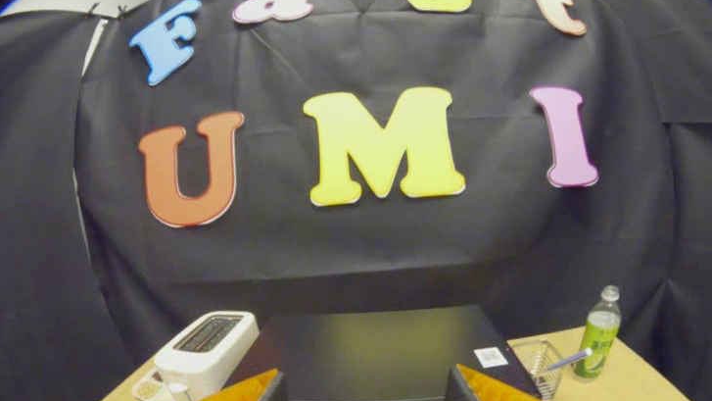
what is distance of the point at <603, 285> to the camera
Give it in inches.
25.9 in

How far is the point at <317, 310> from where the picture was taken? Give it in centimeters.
66.6 cm

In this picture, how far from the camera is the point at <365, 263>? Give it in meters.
0.676 m

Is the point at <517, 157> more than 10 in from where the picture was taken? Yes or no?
yes

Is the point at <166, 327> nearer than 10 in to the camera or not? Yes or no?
no

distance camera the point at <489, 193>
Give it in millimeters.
687 mm

